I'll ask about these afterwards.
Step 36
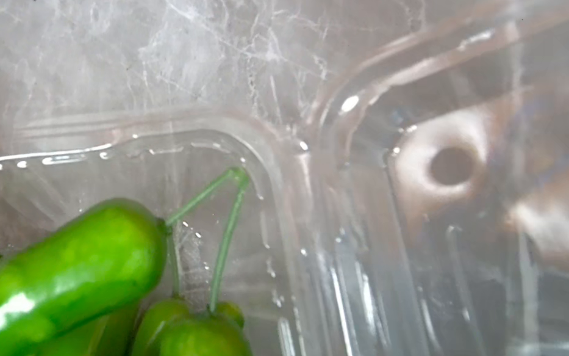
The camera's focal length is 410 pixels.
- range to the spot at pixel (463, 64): 19cm
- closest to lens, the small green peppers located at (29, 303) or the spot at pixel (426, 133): the small green peppers located at (29, 303)
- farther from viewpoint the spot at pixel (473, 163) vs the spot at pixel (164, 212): the spot at pixel (473, 163)
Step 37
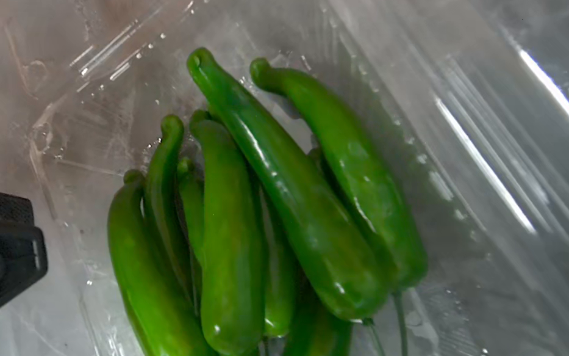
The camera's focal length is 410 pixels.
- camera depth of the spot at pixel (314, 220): 15cm
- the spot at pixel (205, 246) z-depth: 15cm
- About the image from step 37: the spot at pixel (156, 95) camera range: 21cm
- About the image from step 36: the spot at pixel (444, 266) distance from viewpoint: 16cm
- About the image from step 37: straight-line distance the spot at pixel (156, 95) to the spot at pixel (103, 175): 5cm
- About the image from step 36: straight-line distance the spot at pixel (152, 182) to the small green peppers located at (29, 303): 7cm
